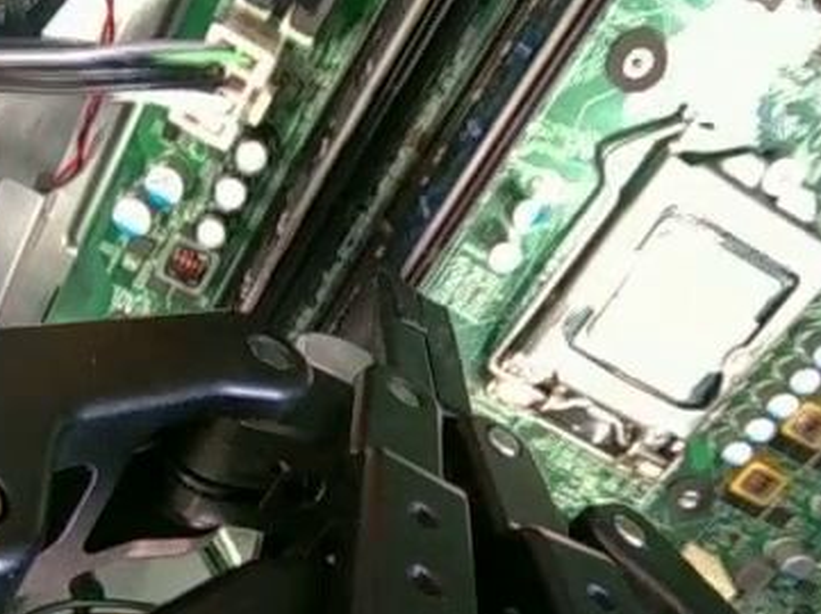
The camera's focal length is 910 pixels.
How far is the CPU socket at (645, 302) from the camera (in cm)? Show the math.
Physical size ~ 6.5 cm
Opposite edges: (549, 421), (741, 185)
Size in the image = sqrt((741 - 549)**2 + (421 - 185)**2) = 304 px
Distance from the camera = focal length * physical size / size in the image = 910 * 6.5 / 304 = 19.5 cm
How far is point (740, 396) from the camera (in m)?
0.20
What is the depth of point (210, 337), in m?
0.12
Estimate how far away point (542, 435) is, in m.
0.21
